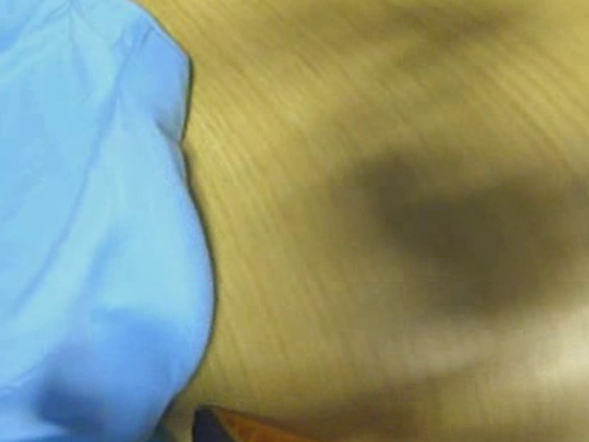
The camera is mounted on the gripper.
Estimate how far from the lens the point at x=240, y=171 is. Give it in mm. 185 millimeters
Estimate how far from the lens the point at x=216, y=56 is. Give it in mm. 197 millimeters
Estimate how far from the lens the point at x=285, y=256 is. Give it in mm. 174 millimeters
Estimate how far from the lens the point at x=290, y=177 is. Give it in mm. 179 millimeters
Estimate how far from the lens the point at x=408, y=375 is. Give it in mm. 154 millimeters
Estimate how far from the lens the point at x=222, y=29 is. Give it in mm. 199 millimeters
